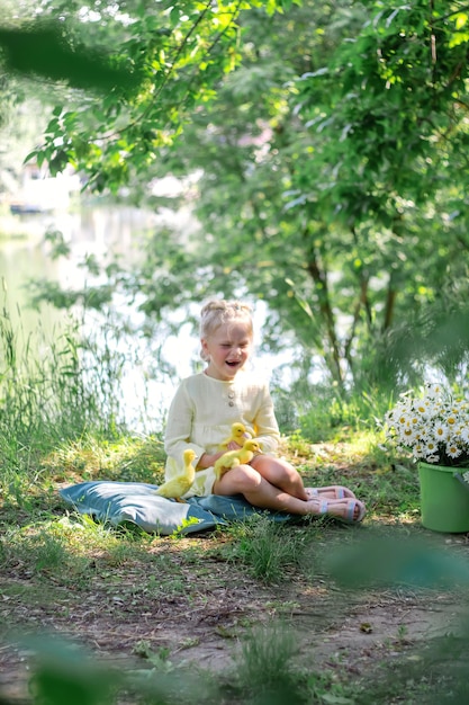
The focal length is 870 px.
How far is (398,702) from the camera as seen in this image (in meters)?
1.14

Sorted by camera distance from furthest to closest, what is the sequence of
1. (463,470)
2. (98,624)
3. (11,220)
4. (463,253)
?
(11,220) > (463,253) > (463,470) > (98,624)

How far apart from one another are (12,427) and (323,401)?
1.79m

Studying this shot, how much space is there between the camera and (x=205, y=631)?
241cm

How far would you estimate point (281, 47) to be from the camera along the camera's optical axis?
8250mm

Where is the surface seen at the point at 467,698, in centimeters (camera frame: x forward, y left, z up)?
(61, -16, -24)

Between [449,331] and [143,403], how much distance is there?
424 cm

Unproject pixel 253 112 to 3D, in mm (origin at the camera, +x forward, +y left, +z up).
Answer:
(8727, -192, 2410)

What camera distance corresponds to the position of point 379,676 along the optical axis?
4.93 ft

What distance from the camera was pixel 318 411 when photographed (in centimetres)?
492

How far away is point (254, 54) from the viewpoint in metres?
8.45

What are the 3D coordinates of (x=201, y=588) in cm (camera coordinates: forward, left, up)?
(275, 10, -74)

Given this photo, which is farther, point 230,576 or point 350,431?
point 350,431

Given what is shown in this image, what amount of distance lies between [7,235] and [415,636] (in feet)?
50.5

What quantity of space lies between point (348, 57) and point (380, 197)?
115 centimetres

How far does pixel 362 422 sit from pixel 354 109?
5.77 ft

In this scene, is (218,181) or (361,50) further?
(218,181)

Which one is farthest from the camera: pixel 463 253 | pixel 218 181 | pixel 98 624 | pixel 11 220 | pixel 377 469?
pixel 11 220

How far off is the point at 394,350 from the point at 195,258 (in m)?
8.81

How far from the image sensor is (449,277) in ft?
14.1

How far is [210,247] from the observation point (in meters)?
9.82

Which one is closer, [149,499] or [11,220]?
[149,499]

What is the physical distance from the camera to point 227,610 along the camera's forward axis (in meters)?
2.55
